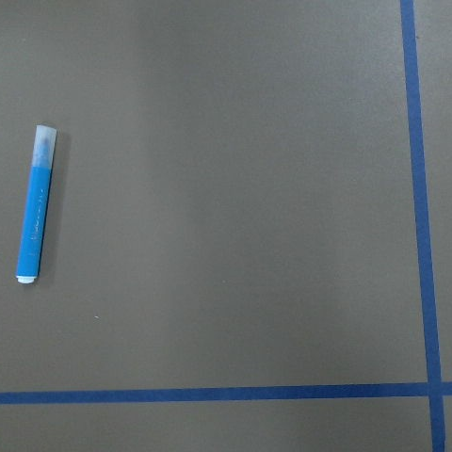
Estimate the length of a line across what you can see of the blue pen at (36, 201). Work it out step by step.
Actual span ≈ 13.3 cm
Edge pixels: (26, 282), (46, 126)
Span in the image = √((46 − 26)² + (282 − 126)²) = 157 px
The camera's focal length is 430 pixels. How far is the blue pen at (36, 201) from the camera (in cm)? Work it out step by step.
Depth = focal length × actual span / span in the image = 430 × 13.3 / 157 = 36.4 cm
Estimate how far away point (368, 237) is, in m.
0.339
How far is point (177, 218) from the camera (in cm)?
36.0
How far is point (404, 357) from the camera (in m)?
0.329
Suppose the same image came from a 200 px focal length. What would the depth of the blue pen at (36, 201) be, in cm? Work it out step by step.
Depth = focal length × actual span / span in the image = 200 × 13.3 / 157 = 16.9 cm
